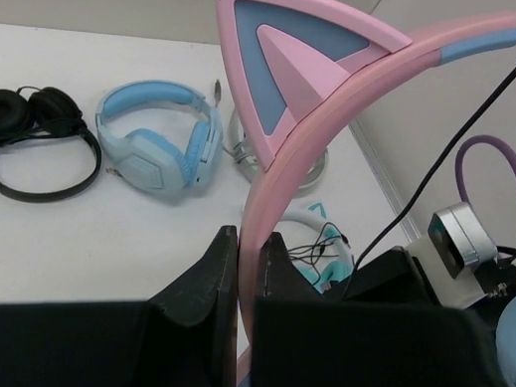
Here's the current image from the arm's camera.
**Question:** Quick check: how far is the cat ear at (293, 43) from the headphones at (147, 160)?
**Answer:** Around 18.7 in

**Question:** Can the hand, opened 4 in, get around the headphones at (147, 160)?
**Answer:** No

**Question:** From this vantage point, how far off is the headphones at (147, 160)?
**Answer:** Around 21.4 in

